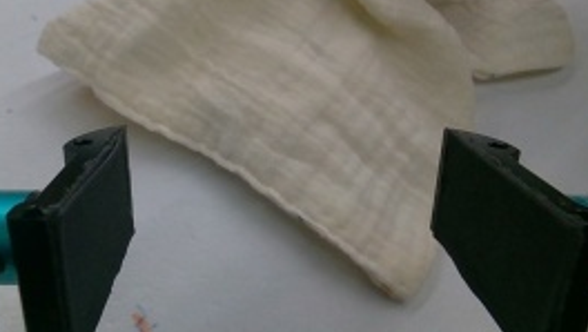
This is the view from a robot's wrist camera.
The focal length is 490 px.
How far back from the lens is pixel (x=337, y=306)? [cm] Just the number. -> 16.2
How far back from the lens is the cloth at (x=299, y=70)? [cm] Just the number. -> 18.8
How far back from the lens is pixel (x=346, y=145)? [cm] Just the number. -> 18.7
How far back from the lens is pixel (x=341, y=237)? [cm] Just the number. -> 17.4
